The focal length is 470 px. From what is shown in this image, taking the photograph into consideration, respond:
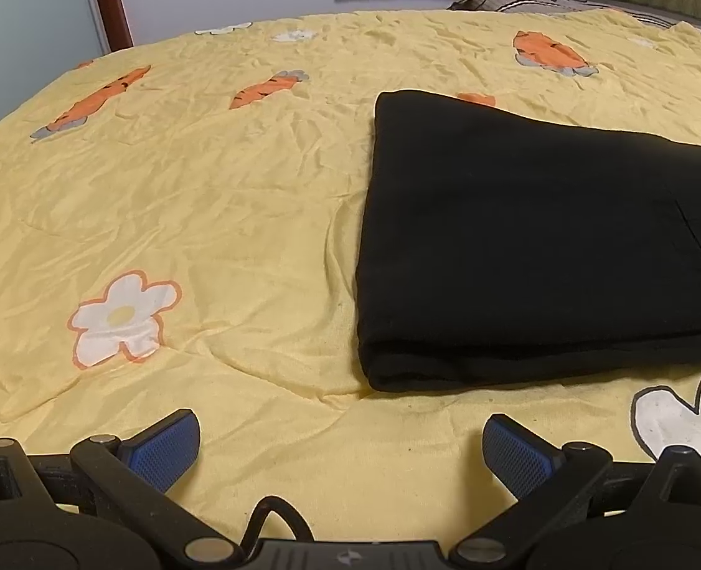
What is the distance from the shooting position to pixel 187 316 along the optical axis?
0.214 metres

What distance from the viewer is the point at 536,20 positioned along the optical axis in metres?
0.665

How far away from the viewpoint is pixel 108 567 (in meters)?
0.051

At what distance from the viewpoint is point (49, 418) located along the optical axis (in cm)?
17.2

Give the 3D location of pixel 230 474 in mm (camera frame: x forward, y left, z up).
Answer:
(154, 43, -67)

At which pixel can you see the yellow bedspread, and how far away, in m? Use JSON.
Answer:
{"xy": [179, 199], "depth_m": 0.294}

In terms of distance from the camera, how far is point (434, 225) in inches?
8.75

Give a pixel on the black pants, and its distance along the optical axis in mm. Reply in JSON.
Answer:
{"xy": [558, 243], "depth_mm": 202}

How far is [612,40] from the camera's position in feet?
1.898

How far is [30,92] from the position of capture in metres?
0.895

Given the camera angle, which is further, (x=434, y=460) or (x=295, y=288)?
(x=295, y=288)

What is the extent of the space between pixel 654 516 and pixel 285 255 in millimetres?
209

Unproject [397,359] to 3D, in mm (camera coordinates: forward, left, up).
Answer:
(168, -17, -27)

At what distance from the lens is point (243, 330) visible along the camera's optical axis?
0.206 metres

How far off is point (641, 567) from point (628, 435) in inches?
4.75

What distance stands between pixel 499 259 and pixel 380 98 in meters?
0.184

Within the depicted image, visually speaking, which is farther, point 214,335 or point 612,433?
point 214,335

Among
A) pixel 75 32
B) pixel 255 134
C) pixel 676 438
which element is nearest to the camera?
pixel 676 438

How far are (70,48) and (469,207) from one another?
1.363 m
